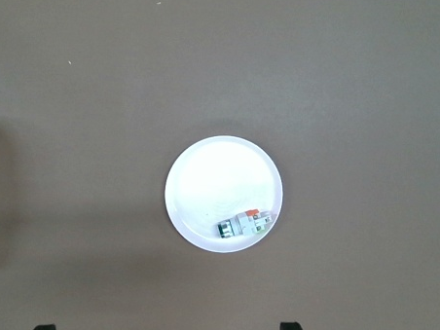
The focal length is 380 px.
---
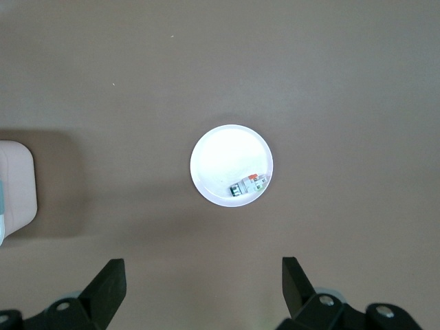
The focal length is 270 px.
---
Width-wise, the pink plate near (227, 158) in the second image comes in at 0.186 metres.
